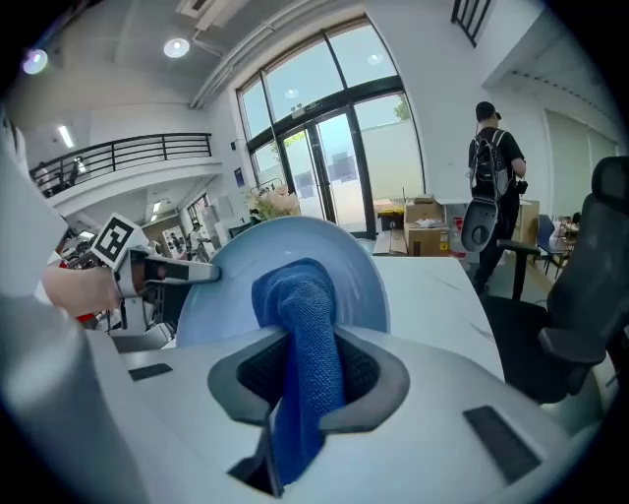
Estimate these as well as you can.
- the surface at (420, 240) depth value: 143 centimetres
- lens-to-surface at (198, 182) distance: 399 centimetres
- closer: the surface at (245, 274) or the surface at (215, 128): the surface at (245, 274)
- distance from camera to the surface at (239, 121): 281 centimetres
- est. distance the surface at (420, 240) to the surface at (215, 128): 529 centimetres
